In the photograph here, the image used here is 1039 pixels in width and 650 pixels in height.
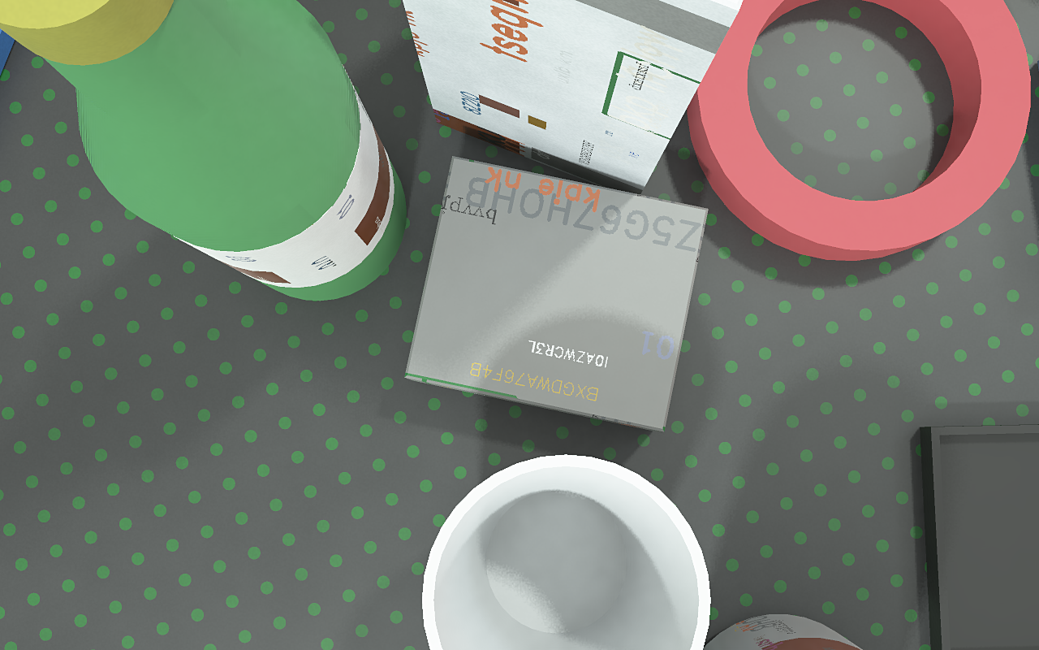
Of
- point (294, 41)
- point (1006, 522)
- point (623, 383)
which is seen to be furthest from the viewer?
point (1006, 522)

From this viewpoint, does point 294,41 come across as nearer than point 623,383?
Yes

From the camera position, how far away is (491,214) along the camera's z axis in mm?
365

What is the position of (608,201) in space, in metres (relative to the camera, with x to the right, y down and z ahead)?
(0.028, -0.039, 0.365)

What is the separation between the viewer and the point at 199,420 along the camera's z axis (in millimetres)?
390

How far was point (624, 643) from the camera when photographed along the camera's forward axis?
34.6 cm

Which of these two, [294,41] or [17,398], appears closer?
[294,41]

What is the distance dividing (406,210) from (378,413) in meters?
0.070

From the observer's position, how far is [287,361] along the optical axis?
0.392m

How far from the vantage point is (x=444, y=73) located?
33.2 cm

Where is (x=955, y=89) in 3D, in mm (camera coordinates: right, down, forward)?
(149, -80, 396)

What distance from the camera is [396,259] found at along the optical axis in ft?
1.294

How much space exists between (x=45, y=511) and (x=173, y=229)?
0.177 meters

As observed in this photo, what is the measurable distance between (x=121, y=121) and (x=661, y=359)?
193mm

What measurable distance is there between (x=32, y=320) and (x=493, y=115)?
173 mm

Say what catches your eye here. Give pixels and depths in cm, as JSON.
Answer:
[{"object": "box", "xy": [557, 294], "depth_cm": 36.2}]

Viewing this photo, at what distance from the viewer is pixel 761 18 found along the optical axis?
14.83 inches

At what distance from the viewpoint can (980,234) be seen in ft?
1.296
